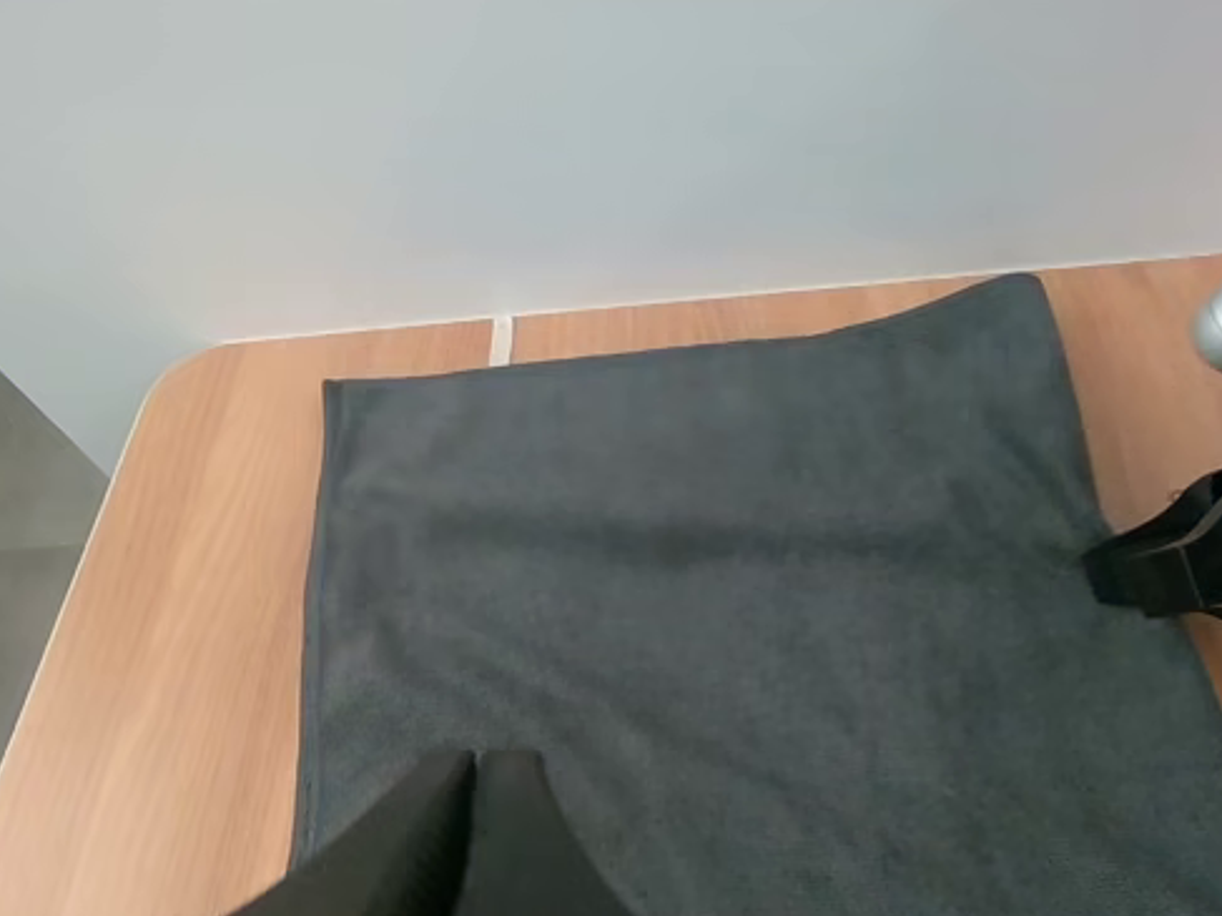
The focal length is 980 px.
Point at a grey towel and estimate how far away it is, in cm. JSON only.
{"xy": [932, 799], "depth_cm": 36.9}
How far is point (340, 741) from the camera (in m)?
0.425
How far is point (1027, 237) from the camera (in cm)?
49.4
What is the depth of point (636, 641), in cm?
42.9
